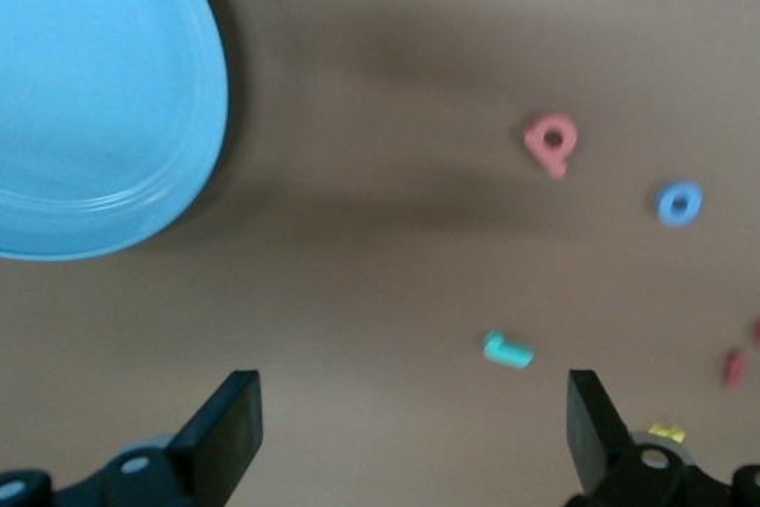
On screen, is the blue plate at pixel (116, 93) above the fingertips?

Yes.

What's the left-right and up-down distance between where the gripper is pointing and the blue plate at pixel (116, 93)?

Roughly 14.9 cm left and 9.5 cm up.

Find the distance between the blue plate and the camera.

The camera is 25.5 cm from the blue plate.

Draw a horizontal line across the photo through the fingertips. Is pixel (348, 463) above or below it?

In the photo, pixel (348, 463) is below the fingertips.

